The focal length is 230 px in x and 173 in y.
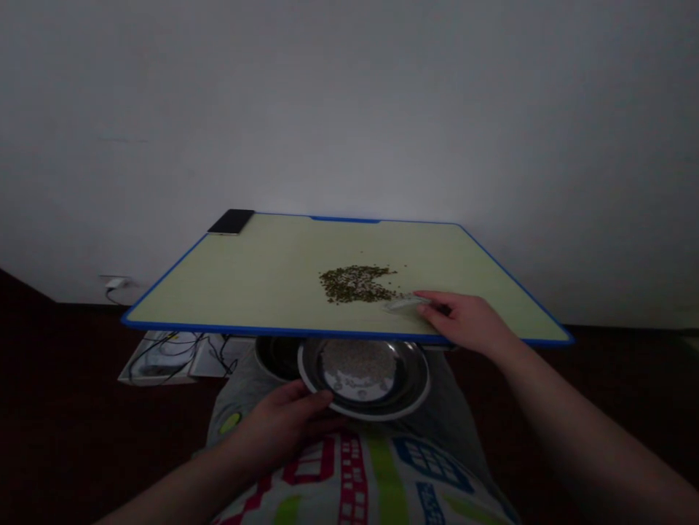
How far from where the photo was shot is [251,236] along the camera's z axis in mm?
505

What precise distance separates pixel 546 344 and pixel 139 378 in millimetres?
1091

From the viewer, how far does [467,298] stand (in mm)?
309

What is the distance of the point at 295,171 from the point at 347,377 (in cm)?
60.5

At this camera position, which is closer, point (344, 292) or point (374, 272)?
point (344, 292)

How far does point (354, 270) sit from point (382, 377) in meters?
0.227

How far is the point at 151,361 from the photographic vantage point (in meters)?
0.793

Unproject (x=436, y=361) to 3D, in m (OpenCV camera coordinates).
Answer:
(0.163, 0.251, 0.454)

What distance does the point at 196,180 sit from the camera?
0.673 metres

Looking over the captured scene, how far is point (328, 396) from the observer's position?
25.2 cm

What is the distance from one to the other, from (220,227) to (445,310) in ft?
1.673

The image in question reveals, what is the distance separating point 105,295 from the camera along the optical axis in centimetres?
80.2

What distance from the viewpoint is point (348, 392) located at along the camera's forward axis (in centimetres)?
31.0

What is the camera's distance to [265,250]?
1.534 feet

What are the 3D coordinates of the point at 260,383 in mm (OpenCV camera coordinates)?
(-147, 267, 369)

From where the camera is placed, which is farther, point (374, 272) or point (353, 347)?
point (374, 272)

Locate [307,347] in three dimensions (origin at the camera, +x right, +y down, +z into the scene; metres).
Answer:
(-0.060, 0.164, 0.327)

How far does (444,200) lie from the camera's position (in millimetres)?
645

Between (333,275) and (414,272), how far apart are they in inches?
6.28

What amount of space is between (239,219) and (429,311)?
49.6 centimetres
